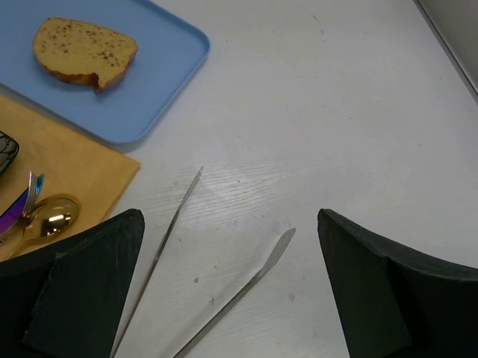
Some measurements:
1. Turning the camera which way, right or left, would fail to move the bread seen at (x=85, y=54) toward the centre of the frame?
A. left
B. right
B
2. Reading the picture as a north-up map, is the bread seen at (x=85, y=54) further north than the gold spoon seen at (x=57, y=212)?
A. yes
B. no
A
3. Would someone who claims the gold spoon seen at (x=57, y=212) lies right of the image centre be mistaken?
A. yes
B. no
A
